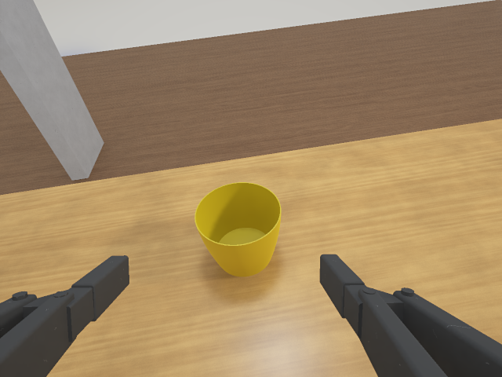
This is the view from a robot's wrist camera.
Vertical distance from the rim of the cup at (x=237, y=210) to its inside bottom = 6.9 centimeters
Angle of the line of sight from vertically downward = 48°
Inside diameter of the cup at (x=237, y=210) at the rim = 9.0 centimeters
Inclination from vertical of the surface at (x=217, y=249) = 5°
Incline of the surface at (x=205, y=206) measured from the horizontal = 86°
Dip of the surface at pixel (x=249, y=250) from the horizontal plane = 86°
